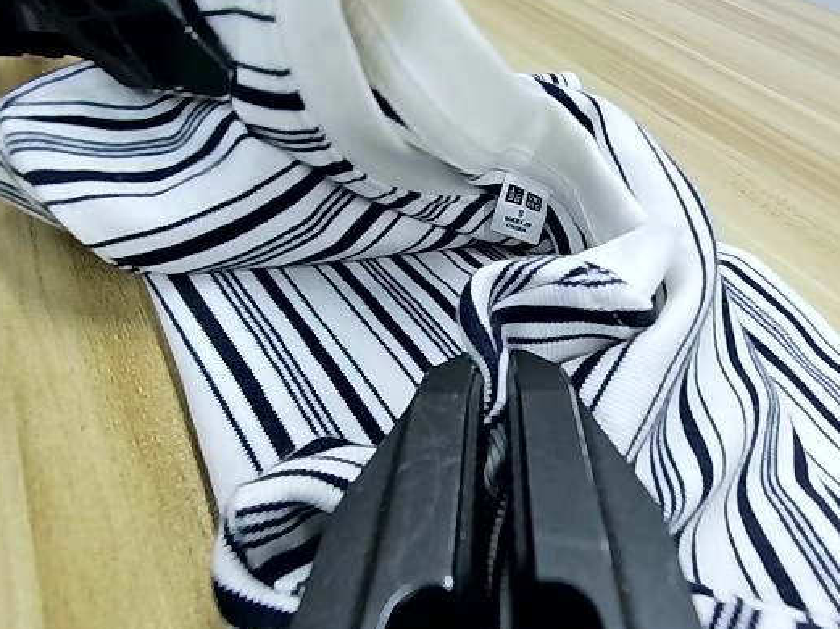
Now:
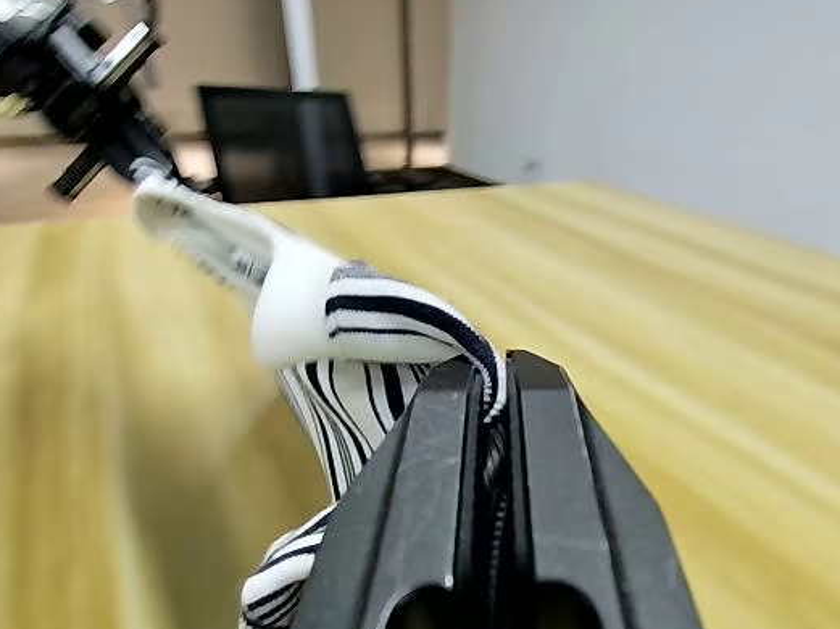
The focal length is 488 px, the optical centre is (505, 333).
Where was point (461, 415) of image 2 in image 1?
on the gripper
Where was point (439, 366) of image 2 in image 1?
on the gripper
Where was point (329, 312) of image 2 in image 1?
moved
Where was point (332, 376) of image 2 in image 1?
moved
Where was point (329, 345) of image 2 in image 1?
moved
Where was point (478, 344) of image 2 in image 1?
on the gripper
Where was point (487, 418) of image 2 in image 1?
on the gripper
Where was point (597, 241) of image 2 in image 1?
[740, 9]
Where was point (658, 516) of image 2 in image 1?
on the gripper
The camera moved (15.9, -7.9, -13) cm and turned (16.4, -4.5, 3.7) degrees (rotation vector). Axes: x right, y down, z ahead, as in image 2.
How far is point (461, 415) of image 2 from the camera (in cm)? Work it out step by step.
Match in image 1: it moves with the camera, so can't triangulate
Estimated depth ≈ 7.2 cm
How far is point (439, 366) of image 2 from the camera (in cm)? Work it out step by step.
Match in image 1: it moves with the camera, so can't triangulate
Estimated depth ≈ 8.4 cm
